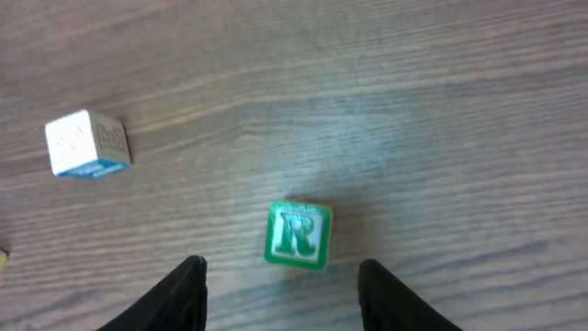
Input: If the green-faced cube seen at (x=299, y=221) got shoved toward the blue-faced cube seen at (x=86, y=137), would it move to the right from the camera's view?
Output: no
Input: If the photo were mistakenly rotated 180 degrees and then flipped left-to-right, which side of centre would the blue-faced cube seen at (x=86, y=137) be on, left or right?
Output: left
